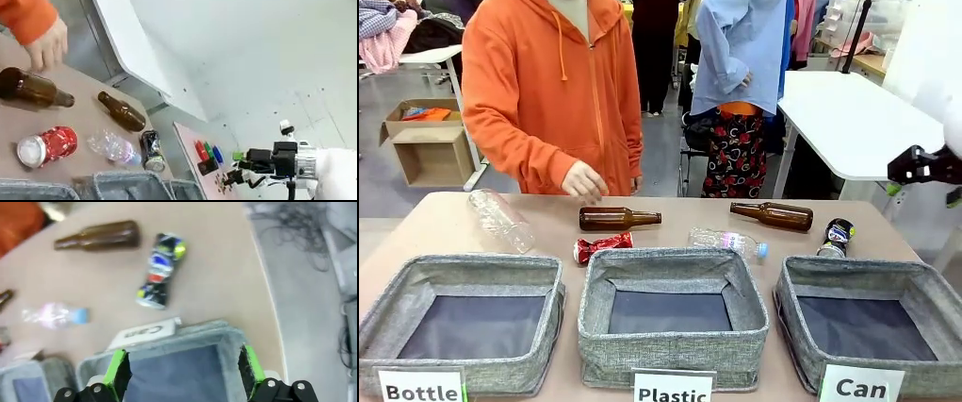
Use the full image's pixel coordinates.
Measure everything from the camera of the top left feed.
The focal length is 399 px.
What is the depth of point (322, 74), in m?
3.394
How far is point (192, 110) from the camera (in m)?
2.695
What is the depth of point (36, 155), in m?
0.573
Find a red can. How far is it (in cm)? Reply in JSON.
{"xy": [49, 148], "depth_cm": 60.3}
